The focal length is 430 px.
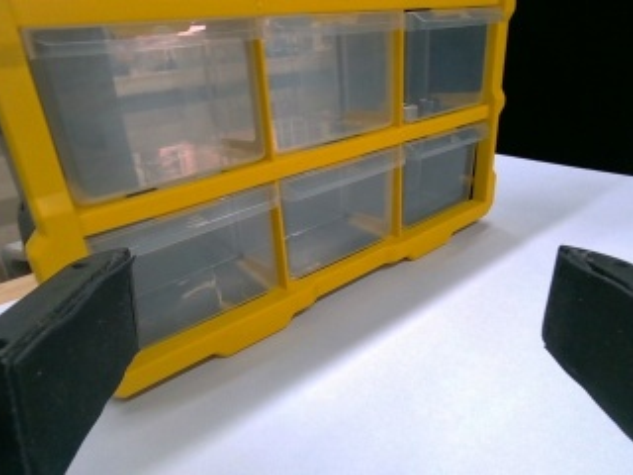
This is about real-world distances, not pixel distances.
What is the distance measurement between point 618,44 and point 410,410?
3.007 ft

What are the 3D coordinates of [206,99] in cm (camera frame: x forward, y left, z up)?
(23.8, 6.2, 7.7)

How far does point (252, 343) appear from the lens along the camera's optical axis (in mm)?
294

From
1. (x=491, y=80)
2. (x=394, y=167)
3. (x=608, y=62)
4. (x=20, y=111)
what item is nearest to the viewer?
(x=20, y=111)

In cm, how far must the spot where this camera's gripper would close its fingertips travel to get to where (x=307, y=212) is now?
20.4

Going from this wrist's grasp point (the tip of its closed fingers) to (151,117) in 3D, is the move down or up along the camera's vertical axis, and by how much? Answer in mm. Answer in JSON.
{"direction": "up", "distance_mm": 70}

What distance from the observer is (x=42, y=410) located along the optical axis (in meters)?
0.061

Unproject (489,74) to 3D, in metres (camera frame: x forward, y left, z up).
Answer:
(0.395, -0.156, 0.147)

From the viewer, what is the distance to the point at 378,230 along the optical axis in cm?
37.2

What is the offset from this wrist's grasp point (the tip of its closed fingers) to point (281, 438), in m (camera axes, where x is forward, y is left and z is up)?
(0.112, 0.022, -0.099)

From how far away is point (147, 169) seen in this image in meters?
0.226

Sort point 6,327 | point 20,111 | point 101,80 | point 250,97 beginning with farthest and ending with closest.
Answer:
point 250,97 > point 101,80 > point 20,111 > point 6,327

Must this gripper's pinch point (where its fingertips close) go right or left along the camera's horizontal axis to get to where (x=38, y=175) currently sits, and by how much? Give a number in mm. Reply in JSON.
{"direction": "left", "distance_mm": 128}

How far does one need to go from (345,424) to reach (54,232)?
0.177m

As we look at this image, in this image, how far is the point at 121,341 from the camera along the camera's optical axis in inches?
3.38

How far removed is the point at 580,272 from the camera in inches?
3.29

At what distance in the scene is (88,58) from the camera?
0.626 ft

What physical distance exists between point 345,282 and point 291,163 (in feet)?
0.372

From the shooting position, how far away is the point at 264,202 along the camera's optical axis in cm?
27.0

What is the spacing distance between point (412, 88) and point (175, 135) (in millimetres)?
200

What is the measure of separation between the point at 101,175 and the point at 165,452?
0.484 ft

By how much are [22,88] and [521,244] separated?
0.397 metres

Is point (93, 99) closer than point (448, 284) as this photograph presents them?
Yes

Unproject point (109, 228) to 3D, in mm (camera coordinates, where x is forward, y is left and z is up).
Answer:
(217, 107, 5)

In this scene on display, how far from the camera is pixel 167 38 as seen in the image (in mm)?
207

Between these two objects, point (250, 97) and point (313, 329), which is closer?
point (250, 97)

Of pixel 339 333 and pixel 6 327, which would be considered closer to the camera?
pixel 6 327
